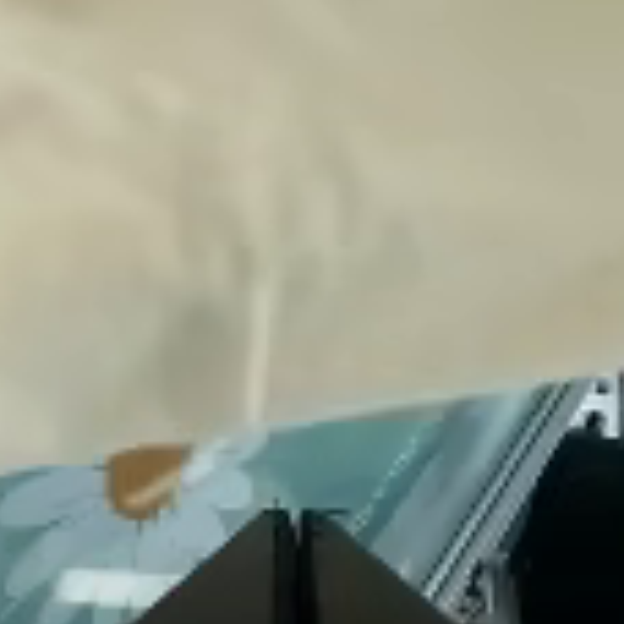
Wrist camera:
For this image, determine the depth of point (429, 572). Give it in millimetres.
564 mm

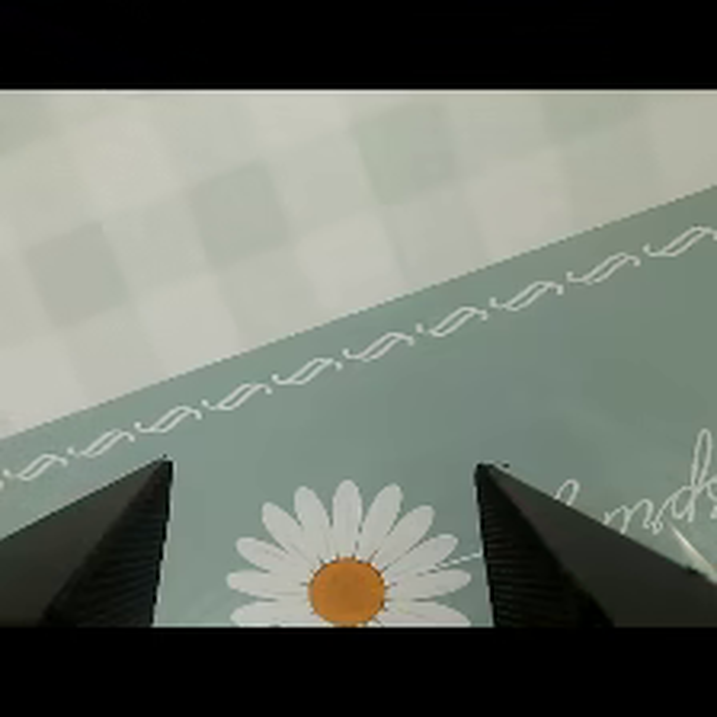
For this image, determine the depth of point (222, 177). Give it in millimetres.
334 mm

